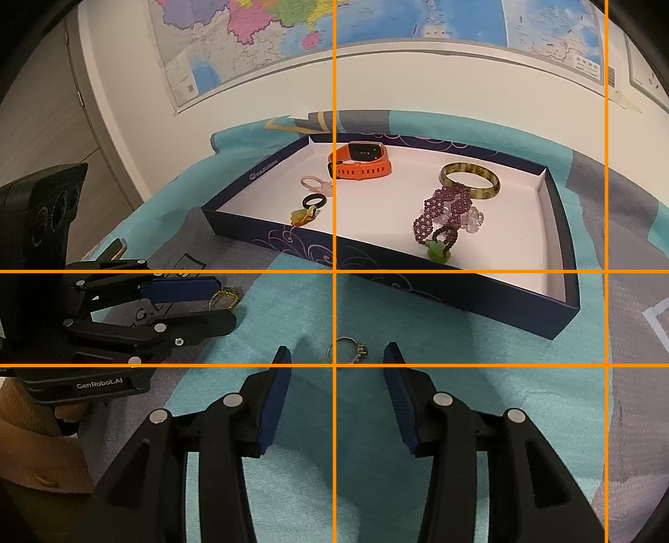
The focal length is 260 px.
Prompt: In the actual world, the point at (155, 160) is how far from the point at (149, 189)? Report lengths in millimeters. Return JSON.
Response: {"result_mm": 341}

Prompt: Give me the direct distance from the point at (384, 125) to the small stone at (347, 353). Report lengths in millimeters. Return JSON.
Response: {"result_mm": 318}

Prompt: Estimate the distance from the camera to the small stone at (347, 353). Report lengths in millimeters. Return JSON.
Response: {"result_mm": 132}

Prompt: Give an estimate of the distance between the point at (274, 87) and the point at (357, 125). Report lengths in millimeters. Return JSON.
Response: {"result_mm": 187}

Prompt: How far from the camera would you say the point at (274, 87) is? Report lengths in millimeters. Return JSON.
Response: {"result_mm": 345}

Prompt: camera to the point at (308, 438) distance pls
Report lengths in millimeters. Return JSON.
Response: {"result_mm": 106}

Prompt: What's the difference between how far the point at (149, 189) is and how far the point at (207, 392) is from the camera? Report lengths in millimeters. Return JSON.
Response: {"result_mm": 881}

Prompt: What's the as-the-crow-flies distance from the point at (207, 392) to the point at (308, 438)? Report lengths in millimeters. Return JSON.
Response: {"result_mm": 68}

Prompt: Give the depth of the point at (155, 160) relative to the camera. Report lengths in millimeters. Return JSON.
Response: {"result_mm": 763}

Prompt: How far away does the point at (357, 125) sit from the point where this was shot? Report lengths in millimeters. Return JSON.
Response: {"result_mm": 321}

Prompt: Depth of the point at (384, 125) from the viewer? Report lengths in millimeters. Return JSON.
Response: {"result_mm": 300}

